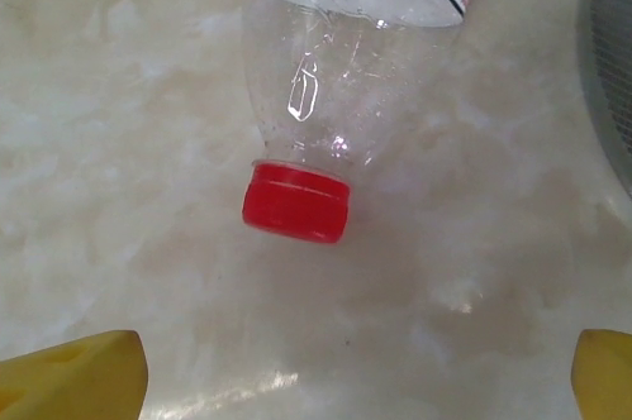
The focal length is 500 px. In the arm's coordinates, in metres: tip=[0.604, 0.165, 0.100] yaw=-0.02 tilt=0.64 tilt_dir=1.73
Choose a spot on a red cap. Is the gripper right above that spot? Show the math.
Red cap: at (297, 203)
Where the gripper would land: (388, 309)
Error right in the picture ~ -0.025 m
Error up in the picture ~ 0.035 m
Picture right, in the arm's axes = (cos(yaw), sin(yaw)) = (cos(-0.02), sin(-0.02)) = (1.000, -0.020)
Picture up, in the arm's axes = (-sin(yaw), cos(yaw)) = (0.020, 1.000)
Move = error right * picture right + error up * picture up = -0.025 * (1.000, -0.020) + 0.035 * (0.020, 1.000) = (-0.024, 0.036) m
Goal = tip + move = (0.604, 0.165) + (-0.024, 0.036) = (0.580, 0.201) m
Distance to move = sqrt((-0.024)**2 + 0.036**2) = 0.043 m
Lined up (within 0.02 m)? 0.043 >= 0.02, so no
